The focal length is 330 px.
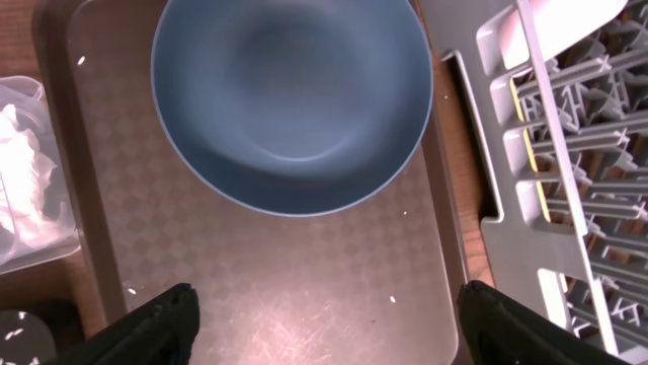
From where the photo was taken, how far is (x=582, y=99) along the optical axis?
311mm

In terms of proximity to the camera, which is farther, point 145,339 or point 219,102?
point 219,102

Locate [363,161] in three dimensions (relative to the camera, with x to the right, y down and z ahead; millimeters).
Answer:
(31, -18, 275)

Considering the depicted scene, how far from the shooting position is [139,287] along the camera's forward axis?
0.26 m

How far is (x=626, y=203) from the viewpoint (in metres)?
0.29

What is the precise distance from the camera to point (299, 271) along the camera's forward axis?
0.930 feet

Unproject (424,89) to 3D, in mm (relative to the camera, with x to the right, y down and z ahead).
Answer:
(75, -71, 252)

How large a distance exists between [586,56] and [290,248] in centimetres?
32.3

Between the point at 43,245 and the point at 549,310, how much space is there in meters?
0.39

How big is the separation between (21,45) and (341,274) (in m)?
0.31

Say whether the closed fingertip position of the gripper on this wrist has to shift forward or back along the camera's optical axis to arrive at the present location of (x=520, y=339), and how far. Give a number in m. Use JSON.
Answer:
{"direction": "back", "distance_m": 0.031}

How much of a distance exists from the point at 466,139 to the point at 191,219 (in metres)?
0.25

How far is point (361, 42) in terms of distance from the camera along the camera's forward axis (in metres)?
0.28

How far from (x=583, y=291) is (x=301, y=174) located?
0.762 ft

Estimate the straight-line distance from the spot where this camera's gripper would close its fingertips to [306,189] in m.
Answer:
0.17

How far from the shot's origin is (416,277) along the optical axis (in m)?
0.30

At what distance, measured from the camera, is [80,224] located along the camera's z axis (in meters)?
0.25

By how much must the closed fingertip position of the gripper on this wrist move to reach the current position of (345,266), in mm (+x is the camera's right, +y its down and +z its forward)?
(18, 39, 194)

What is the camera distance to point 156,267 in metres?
0.27

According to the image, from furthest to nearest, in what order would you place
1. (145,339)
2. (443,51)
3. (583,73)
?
(443,51) > (583,73) > (145,339)

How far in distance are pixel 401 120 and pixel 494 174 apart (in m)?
0.09

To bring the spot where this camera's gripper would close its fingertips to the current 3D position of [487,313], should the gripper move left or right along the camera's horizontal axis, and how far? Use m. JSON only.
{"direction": "right", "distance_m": 0.038}

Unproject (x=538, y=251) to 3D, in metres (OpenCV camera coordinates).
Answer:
(0.161, 0.052, 0.248)

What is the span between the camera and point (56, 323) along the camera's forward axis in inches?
9.12

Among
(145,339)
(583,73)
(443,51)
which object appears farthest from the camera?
(443,51)

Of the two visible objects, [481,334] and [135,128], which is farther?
[135,128]

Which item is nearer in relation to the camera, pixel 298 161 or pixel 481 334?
pixel 481 334
